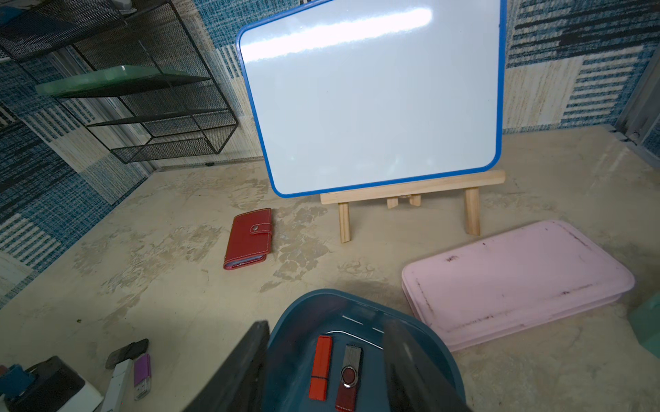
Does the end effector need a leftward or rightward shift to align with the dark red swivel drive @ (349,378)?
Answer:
right
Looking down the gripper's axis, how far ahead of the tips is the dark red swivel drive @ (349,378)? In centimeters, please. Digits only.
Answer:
7.3
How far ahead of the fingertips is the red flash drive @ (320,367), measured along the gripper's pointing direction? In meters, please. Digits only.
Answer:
0.086
